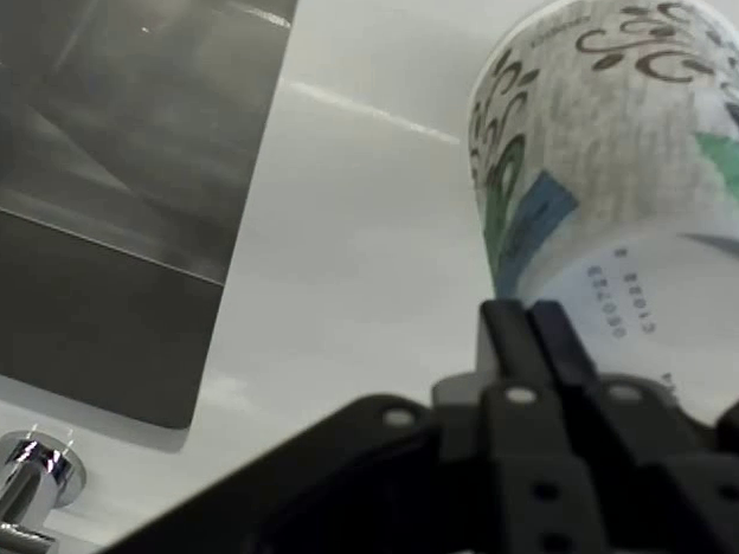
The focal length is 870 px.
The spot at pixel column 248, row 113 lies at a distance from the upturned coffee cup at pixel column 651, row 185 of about 408 mm.
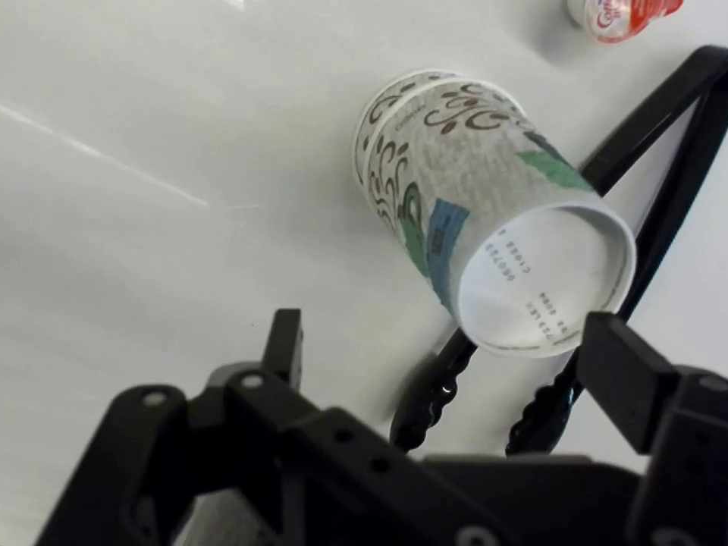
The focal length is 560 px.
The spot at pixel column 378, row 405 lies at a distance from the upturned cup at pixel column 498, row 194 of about 248 mm.
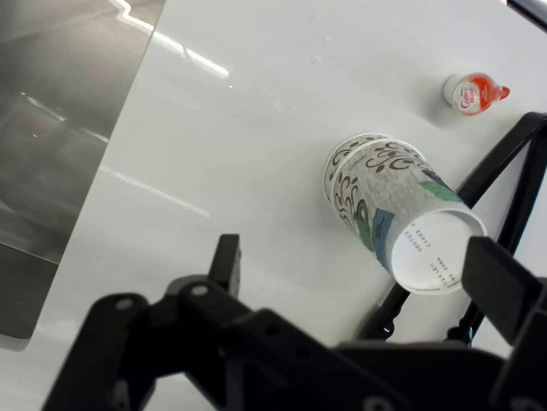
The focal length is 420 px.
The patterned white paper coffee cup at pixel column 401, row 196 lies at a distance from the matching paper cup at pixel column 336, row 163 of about 104 mm.
